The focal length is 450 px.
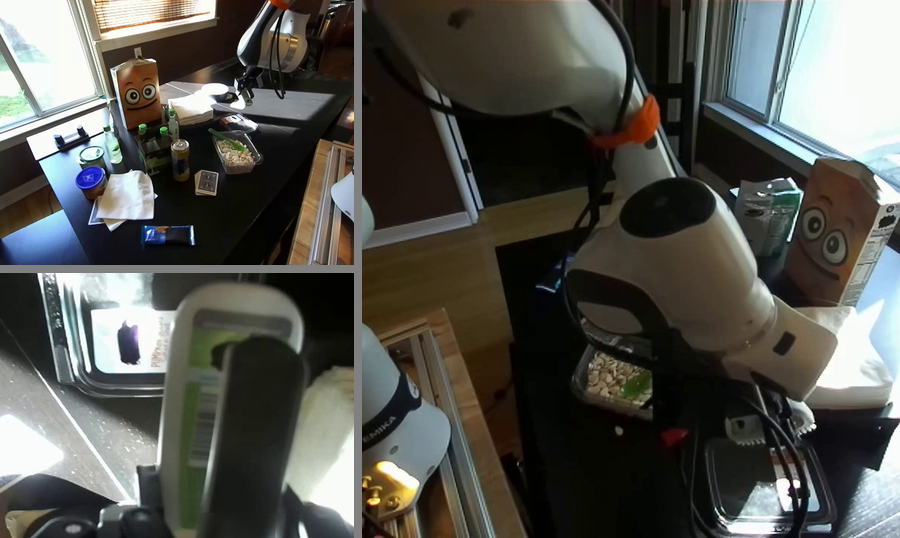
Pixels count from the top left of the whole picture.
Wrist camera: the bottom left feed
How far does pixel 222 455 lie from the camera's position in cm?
13.2

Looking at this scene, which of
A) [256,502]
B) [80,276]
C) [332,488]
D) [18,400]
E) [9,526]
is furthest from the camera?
[9,526]

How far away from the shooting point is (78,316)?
0.298 m

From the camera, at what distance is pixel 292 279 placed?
11.88 inches

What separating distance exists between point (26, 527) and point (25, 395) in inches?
5.83

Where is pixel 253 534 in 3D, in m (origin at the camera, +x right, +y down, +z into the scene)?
(0.023, 0.039, 0.137)

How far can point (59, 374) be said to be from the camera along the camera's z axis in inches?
12.99

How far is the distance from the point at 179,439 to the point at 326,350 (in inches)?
6.54

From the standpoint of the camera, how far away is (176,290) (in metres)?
0.294

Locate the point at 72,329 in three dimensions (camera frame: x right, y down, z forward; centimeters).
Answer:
(-7.0, -5.1, 30.4)

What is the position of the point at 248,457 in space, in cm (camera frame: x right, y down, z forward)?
(2.0, 1.5, 13.2)

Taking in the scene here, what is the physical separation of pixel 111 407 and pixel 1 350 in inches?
3.73

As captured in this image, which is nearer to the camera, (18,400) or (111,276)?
(111,276)

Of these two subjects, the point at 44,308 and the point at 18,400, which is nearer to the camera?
the point at 44,308

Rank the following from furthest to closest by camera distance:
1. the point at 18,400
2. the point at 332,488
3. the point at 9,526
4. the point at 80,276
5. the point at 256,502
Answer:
1. the point at 9,526
2. the point at 18,400
3. the point at 332,488
4. the point at 80,276
5. the point at 256,502

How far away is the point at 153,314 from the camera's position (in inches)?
11.94

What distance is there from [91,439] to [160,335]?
119 millimetres

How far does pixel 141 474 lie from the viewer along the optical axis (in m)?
0.157

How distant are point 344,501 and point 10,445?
0.266 meters

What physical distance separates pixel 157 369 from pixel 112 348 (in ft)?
0.122

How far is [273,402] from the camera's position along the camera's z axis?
0.129m

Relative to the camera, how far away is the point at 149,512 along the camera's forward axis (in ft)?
0.411
